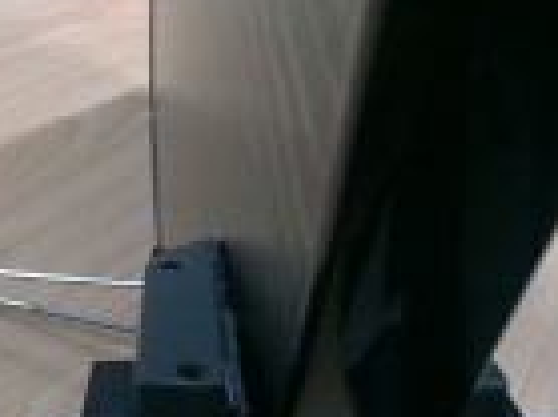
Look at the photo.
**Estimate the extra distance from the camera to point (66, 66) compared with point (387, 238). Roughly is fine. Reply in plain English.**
From the viewpoint, point (66, 66) is farther than point (387, 238) by approximately 0.33 m.

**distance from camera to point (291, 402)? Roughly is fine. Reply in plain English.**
Point (291, 402) sits 0.07 m from the camera.

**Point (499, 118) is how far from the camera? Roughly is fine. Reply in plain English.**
Along the camera's viewing axis, point (499, 118) is 0.05 m out.

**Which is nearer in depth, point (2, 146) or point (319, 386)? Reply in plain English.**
In this photo, of point (2, 146) and point (319, 386), the one closer to the camera is point (319, 386).

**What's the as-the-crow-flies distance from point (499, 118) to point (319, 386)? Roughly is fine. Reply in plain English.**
Measured point to point, point (499, 118) and point (319, 386) are 0.03 m apart.

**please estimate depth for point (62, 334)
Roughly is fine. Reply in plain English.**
Judging by eye, point (62, 334) is 0.28 m from the camera.

